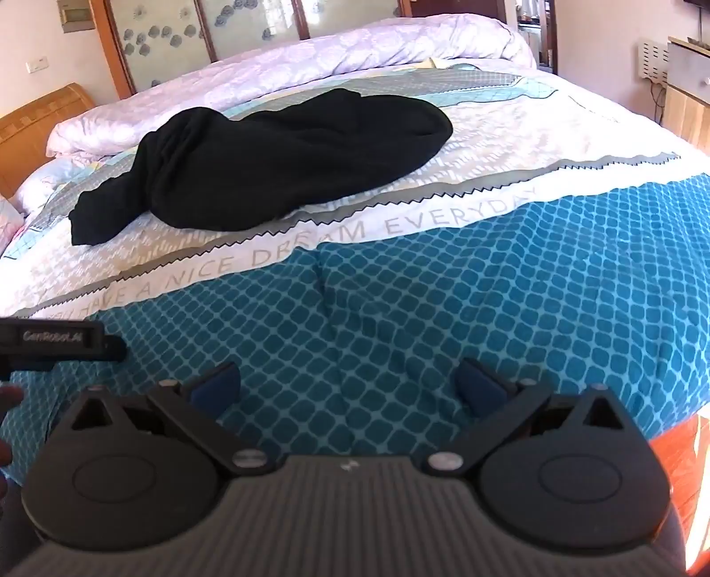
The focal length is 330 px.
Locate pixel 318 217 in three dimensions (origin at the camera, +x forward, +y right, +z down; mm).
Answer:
(298, -27, -61)

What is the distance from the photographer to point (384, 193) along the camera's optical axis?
1.024ft

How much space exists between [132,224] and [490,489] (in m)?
0.491

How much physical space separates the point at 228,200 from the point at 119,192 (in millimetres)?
192

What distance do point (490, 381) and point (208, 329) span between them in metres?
0.181

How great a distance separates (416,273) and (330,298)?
0.061m

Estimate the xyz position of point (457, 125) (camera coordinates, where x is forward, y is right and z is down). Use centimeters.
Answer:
(44.6, 16.7, -24.3)

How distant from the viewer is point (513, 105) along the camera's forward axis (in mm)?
488

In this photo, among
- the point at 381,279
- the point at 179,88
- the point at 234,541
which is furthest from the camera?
the point at 179,88

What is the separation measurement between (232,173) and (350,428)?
0.308m

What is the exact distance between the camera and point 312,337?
7.56 inches

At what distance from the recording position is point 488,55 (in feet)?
2.822

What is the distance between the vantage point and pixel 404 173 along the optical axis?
0.329 meters

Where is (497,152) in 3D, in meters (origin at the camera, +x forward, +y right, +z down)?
(0.353, 0.183, -0.161)

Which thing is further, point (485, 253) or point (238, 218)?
point (238, 218)

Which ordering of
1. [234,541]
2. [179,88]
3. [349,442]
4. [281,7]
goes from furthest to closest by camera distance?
[281,7] > [179,88] > [349,442] > [234,541]

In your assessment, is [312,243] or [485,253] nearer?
[485,253]

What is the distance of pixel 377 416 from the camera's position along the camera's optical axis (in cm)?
14.9

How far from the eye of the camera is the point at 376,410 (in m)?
0.151

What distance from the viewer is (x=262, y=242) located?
0.283 m

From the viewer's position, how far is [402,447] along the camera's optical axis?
13.6 cm

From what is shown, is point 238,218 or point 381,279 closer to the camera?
point 381,279

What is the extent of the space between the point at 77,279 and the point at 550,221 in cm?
52.4
